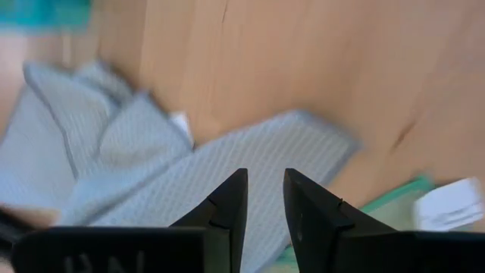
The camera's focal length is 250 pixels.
Q: The light grey waffle-weave towel located at (145, 179) would fall on which page of a book spread, right or left, if the image is printed as-is?
A: Left
Q: Between the light grey waffle-weave towel located at (145, 179) and the image centre, which has the smaller pixel x-coordinate, the centre or the object?
A: The object
Q: If a marble started at the small white tag located at (449, 208) and rolled straight toward the right edge of the photo, would it cross the photo's centre line?
A: No
